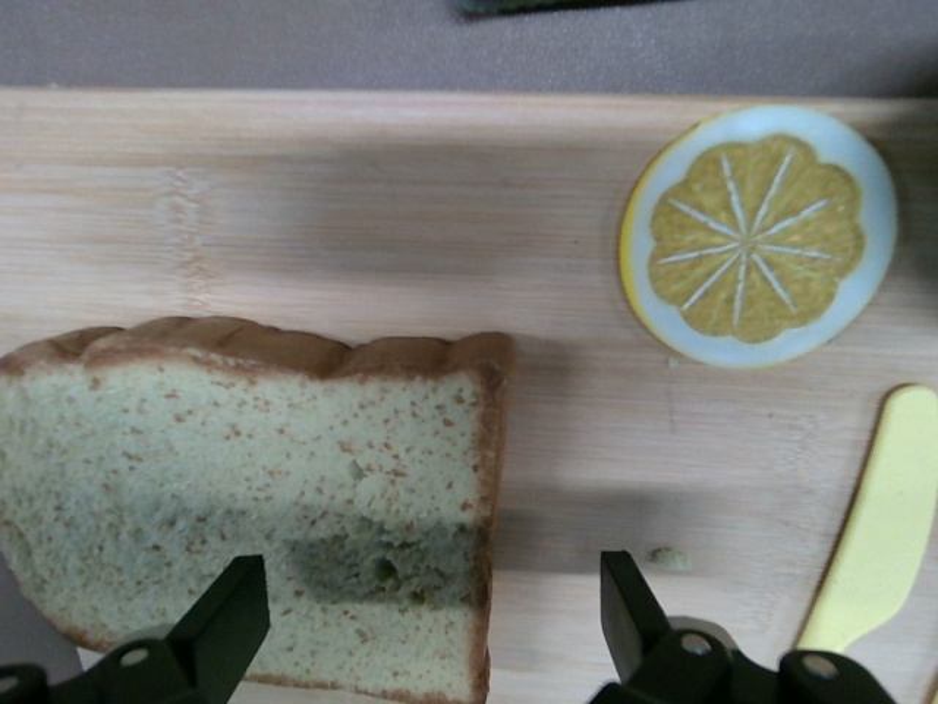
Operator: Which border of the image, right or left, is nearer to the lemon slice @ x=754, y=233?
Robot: Right
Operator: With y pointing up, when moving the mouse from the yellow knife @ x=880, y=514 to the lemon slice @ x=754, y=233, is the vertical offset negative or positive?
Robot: Positive
